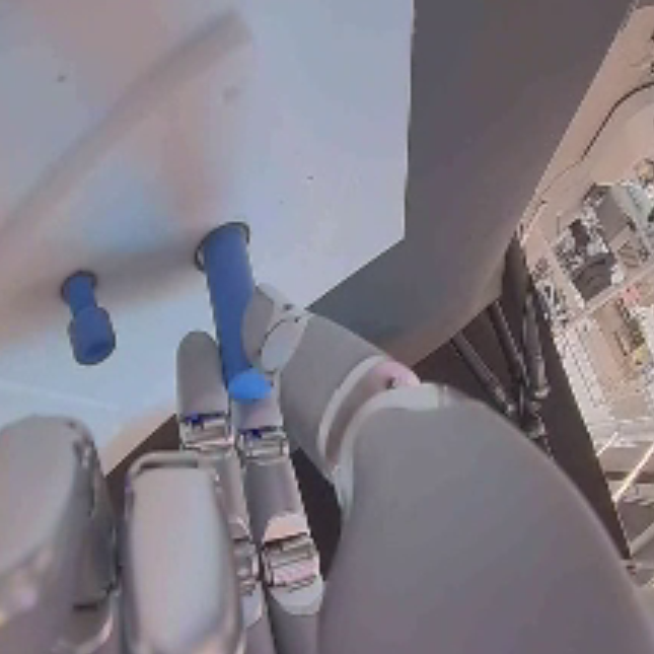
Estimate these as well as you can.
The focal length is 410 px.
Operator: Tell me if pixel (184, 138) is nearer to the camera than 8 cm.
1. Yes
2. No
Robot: 2
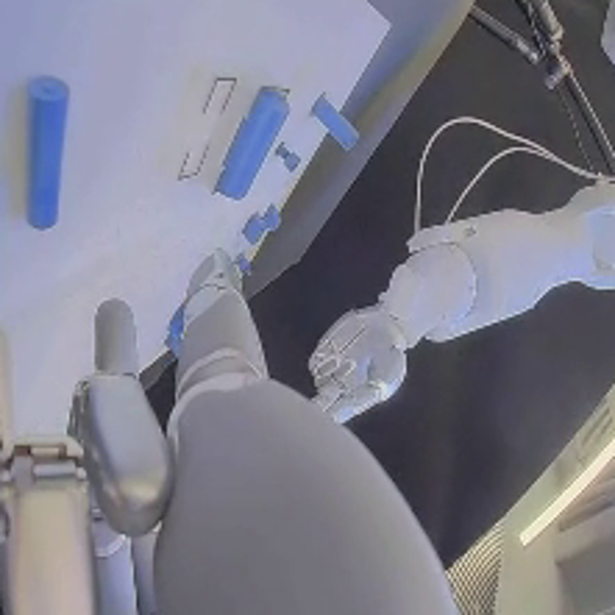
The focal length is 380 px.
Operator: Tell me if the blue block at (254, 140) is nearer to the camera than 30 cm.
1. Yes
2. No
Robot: 1
